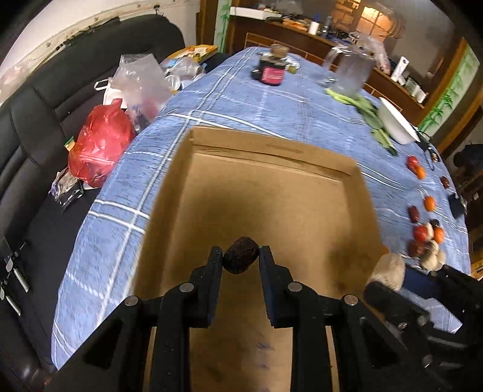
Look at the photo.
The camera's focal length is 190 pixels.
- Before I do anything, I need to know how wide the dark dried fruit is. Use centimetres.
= 1.8
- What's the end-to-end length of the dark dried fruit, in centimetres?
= 2.7
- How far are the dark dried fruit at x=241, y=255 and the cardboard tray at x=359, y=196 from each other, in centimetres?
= 16.4
